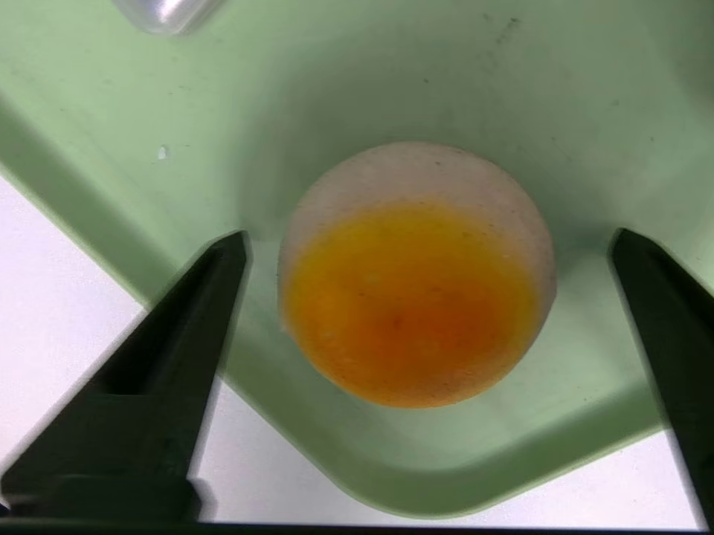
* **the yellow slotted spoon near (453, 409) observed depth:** not in frame
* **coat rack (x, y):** no coat rack in this image
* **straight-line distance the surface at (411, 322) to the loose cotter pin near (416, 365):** not found
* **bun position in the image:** (419, 276)
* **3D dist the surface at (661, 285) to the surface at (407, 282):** 4.8 cm
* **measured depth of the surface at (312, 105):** 11.5 cm
